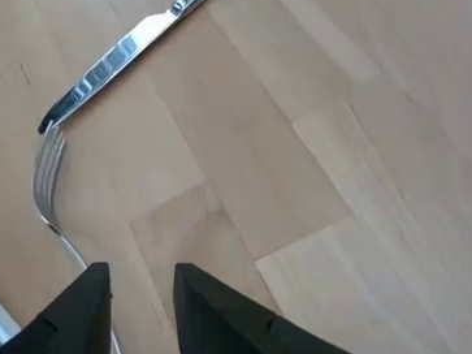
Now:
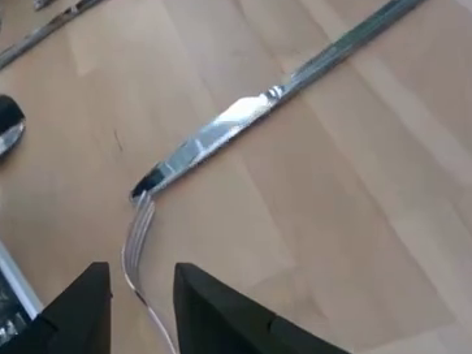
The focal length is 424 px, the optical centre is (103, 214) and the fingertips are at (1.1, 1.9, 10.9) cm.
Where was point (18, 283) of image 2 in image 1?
out of view
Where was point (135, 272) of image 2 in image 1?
[49, 205]
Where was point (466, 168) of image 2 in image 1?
[359, 65]
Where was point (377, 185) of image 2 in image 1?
[279, 90]
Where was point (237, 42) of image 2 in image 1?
out of view
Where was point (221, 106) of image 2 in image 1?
[128, 26]
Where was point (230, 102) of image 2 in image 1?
[137, 21]
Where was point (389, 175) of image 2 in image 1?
[290, 78]
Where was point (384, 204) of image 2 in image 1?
[285, 108]
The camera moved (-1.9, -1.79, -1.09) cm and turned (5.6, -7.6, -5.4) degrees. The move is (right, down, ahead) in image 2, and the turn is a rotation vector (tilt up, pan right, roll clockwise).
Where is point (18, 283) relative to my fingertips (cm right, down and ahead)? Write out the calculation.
In image 1: out of view, so can't triangulate
Depth ~ 25.2 cm
Right of the camera = (x - centre x) * depth / focal length = (18 - 103) * 25.2 / 424 = -5.1 cm
Down from the camera = (y - centre y) * depth / focal length = (283 - 214) * 25.2 / 424 = 4.1 cm
Offset = (right, down, depth) - fingertips = (-5.1, 4.1, 25.2) - (1.1, 1.9, 10.9) = (-6.2, 2.2, 14.3) cm
Would closing now pinch that exact spot? no
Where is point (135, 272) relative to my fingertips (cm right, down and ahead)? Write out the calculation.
In image 1: (49, 205)
Lens distortion: small
Without the rotation = (49, 205) rotated by (-5.6, 7.6, 5.4) degrees = (105, 244)
Shift in x = 105 - 135 = -30 px
Pixels from centre = 105 - 103 = 2 px
Depth = (focal length * move right - pixels from centre * move ahead) / shift = (424 * (-1.9) - 2 * (-1.09)) / (-30) = (-805.6 - (-2.18)) / (-30) = -803.42 / (-30) = 26.8 cm
Right of the camera = (x - centre x) * depth / focal length = (135 - 103) * 26.8 / 424 = 2.0 cm
Down from the camera = (y - centre y) * depth / focal length = (272 - 214) * 26.8 / 424 = 3.7 cm
Offset = (right, down, depth) - fingertips = (2.0, 3.7, 26.8) - (1.1, 1.9, 10.9) = (0.9, 1.8, 15.9) cm
Would closing now pinch that exact spot? no
